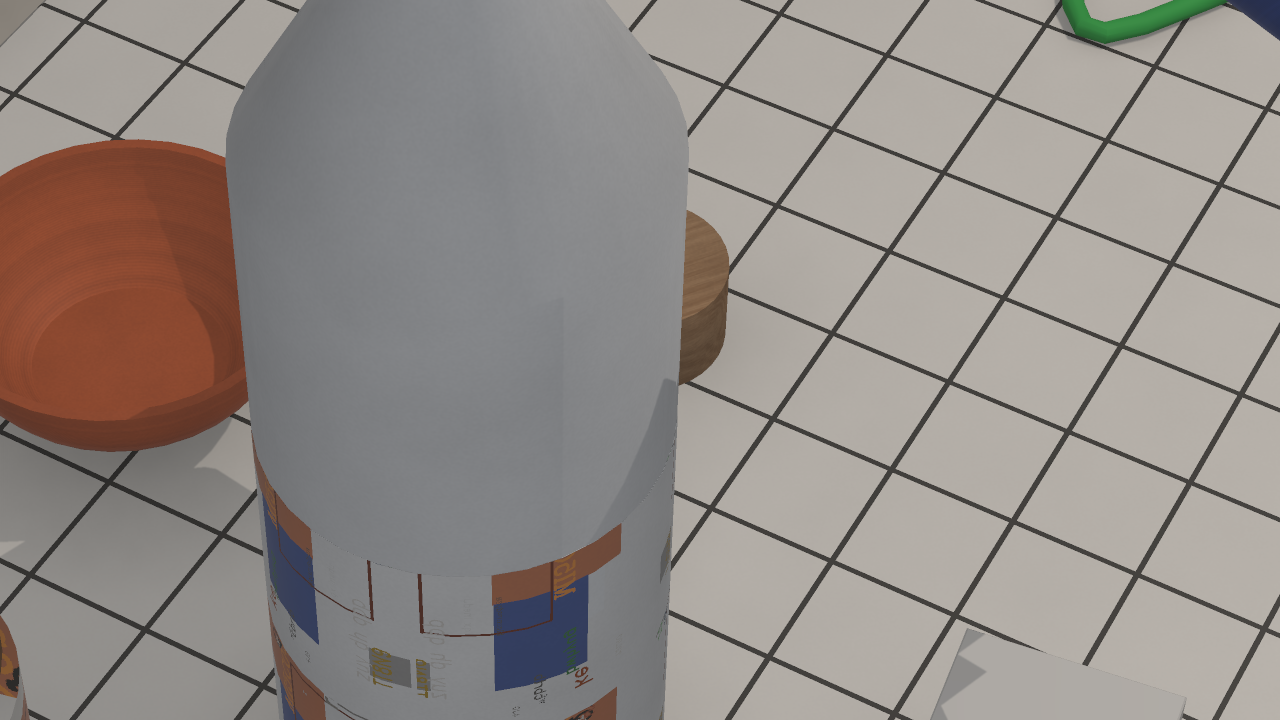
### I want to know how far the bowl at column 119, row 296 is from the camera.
940 mm

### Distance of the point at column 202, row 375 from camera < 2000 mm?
yes

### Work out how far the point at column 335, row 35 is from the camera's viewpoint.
624 mm

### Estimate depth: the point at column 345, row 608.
708 mm

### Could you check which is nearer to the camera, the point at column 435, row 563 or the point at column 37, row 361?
the point at column 435, row 563

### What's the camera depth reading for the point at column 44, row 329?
931 mm

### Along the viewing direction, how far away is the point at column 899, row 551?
893 mm

